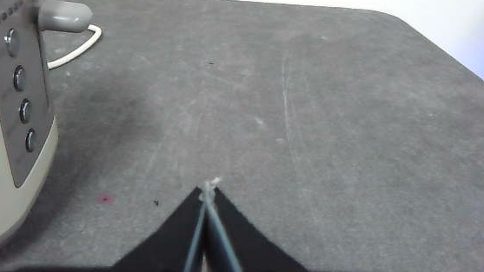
The grey lever near (62, 16) sideways from the fingers: how far, in inches? Round it. Answer in a sentence.

Taken left-right from the claw, the grey lever near (62, 16) is located 4 inches to the left.

What is the remaining forward travel for the fingers to reach the grey lever near (62, 16), in inches? Round it. Answer in a sentence.

The approach-axis offset between the TCP and the grey lever near (62, 16) is 5 inches.

